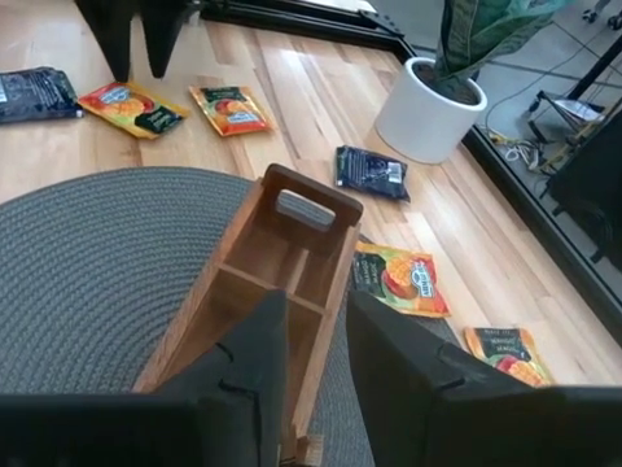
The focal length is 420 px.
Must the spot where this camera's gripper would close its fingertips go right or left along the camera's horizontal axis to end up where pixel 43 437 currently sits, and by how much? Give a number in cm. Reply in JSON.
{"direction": "left", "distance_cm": 2.5}

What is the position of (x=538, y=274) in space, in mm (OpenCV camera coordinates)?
(216, 39, 415)

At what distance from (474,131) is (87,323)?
473 millimetres

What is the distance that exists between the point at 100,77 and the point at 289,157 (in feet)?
0.628

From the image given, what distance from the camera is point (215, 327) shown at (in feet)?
0.820

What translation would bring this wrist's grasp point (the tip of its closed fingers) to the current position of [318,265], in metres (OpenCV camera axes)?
(0.002, 0.003, 0.193)

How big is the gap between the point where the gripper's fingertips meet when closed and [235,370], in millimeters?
49

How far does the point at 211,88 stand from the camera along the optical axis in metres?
0.423

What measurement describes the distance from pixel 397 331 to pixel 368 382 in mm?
17

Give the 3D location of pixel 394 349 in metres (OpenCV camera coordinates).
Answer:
(0.015, 0.021, 0.076)

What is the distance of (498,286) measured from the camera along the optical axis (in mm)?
383

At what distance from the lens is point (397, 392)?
0.251 feet

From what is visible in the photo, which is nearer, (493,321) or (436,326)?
(436,326)

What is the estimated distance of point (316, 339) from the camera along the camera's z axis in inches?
8.80

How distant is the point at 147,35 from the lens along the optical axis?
386mm

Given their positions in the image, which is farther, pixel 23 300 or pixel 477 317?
pixel 477 317

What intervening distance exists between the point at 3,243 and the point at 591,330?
0.468 metres

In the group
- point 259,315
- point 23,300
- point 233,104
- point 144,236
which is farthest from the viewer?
point 233,104

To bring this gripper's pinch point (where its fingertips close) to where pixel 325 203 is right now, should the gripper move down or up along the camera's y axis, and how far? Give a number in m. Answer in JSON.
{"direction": "up", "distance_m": 0.040}

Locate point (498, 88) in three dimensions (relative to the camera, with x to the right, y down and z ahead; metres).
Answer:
(1.311, -1.016, 3.051)

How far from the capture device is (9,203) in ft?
0.860

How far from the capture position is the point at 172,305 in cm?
25.9

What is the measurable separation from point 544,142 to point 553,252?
2.623 metres

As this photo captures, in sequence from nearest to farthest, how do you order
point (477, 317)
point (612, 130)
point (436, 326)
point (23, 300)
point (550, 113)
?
point (23, 300) < point (436, 326) < point (477, 317) < point (612, 130) < point (550, 113)

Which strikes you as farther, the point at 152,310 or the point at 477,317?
the point at 477,317

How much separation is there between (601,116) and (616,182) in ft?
3.996

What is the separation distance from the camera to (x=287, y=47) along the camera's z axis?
546 mm
